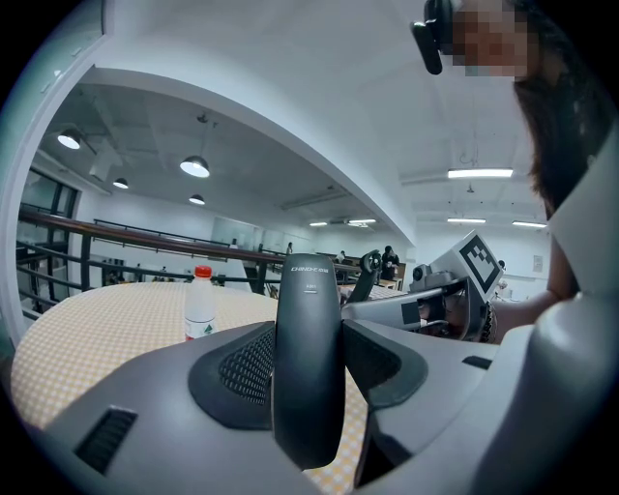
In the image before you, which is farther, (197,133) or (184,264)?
(184,264)

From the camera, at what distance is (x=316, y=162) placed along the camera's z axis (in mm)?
1597

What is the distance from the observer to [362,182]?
80.82 inches

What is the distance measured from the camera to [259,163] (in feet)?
11.716

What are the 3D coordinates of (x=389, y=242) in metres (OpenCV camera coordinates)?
(3.365, -0.260, 5.661)

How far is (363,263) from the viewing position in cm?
91.0

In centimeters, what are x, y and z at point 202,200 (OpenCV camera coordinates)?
(-369.6, -166.4, 427.5)

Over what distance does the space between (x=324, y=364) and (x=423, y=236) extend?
21.360 ft

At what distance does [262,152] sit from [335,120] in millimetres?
2124

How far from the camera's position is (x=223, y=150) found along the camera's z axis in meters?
2.924

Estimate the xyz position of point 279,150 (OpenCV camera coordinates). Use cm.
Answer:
(-69.9, -229.1, 298.7)

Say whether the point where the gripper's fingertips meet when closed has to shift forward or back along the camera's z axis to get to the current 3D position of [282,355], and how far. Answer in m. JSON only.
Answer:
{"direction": "back", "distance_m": 0.024}

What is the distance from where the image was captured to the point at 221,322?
42.8 cm

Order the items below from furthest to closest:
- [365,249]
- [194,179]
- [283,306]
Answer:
1. [365,249]
2. [194,179]
3. [283,306]

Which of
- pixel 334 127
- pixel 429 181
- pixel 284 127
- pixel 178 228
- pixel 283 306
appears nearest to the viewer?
pixel 283 306

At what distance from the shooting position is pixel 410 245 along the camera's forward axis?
4.717 meters

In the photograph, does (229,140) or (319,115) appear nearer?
(319,115)

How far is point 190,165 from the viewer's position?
1794 mm

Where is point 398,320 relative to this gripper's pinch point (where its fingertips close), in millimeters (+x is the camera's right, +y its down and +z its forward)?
(76, 14, 6)

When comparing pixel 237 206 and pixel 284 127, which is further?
pixel 237 206

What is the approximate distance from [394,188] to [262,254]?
3575 millimetres

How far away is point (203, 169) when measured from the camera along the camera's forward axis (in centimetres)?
193.6

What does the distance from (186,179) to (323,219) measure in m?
5.604

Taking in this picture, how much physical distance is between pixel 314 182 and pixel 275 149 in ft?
5.346

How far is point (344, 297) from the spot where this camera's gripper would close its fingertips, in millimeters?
1451

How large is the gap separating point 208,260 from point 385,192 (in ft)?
21.746

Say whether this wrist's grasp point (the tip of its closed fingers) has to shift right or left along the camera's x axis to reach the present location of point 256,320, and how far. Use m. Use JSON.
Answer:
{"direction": "left", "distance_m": 0.209}
